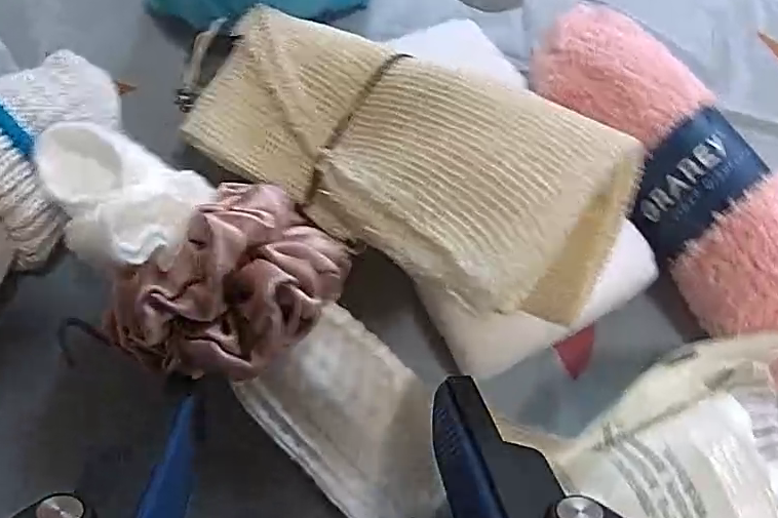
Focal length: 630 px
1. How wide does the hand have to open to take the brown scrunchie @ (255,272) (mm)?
27 millimetres
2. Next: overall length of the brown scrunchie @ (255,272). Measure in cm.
4.4 centimetres
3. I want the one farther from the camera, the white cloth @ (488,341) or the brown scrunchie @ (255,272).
the white cloth
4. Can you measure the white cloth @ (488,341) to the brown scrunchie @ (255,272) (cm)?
5.8 centimetres
